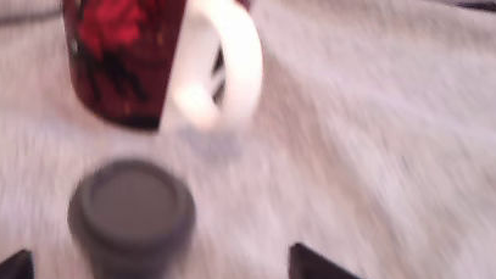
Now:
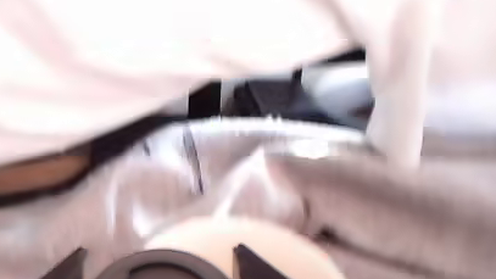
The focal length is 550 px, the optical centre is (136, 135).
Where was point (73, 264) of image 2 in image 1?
on the gripper
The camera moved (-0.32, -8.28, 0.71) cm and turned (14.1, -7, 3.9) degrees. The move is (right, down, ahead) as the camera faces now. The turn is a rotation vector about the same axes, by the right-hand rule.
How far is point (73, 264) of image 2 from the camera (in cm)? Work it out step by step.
Same point in image 1: it moves with the camera, so can't triangulate
Estimated depth ≈ 12.2 cm
